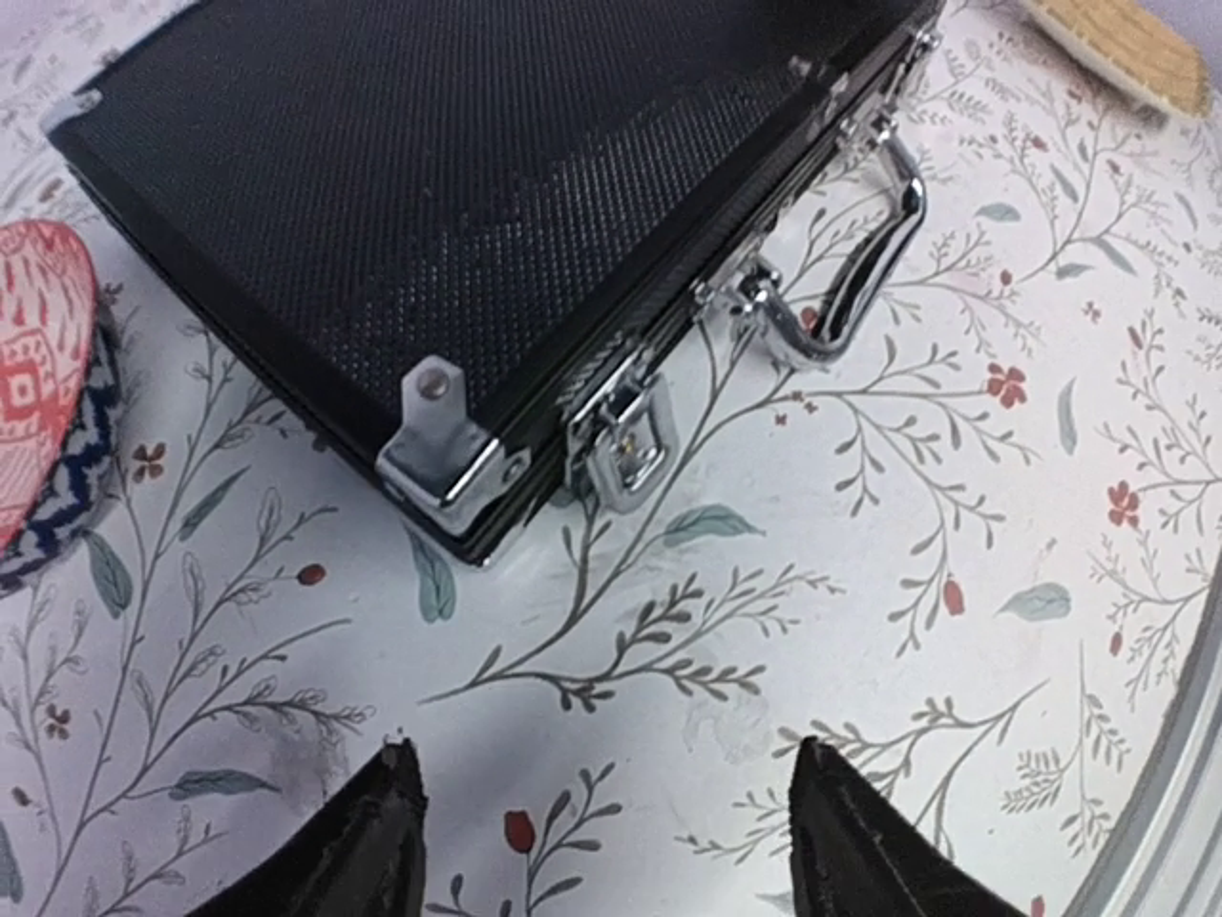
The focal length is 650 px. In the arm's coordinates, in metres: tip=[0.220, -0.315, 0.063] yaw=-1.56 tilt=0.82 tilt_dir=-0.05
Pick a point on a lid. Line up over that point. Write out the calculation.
Lid: at (48, 285)
Spot straight below the gripper: (593, 748)
Error right in the image ≈ -0.156 m
Error up in the image ≈ 0.107 m
Image right, in the arm's axes = (cos(yaw), sin(yaw)) = (cos(-1.56), sin(-1.56)) = (0.011, -1.000)
Image up, in the arm's axes = (-sin(yaw), cos(yaw)) = (1.000, 0.011)
Move = error right × image right + error up × image up = -0.156 × (0.011, -1.000) + 0.107 × (1.000, 0.011) = (0.105, 0.157) m
Target = tip + move = (0.220, -0.315) + (0.105, 0.157) = (0.325, -0.158) m
Distance to move = √(0.105² + 0.157²) = 0.189 m
Lined up already (within 0.02 m)? 0.189 ≥ 0.02, so no
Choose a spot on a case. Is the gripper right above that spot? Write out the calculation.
Case: at (455, 218)
Spot straight below the gripper: (593, 748)
Error right in the image ≈ -0.030 m
Error up in the image ≈ 0.104 m
Image right, in the arm's axes = (cos(yaw), sin(yaw)) = (cos(-1.56), sin(-1.56)) = (0.011, -1.000)
Image up, in the arm's axes = (-sin(yaw), cos(yaw)) = (1.000, 0.011)
Move = error right × image right + error up × image up = -0.030 × (0.011, -1.000) + 0.104 × (1.000, 0.011) = (0.104, 0.031) m
Target = tip + move = (0.220, -0.315) + (0.104, 0.031) = (0.324, -0.284) m
Distance to move = √(0.104² + 0.031²) = 0.109 m
Lined up (within 0.02 m)? 0.109 ≥ 0.02, so no
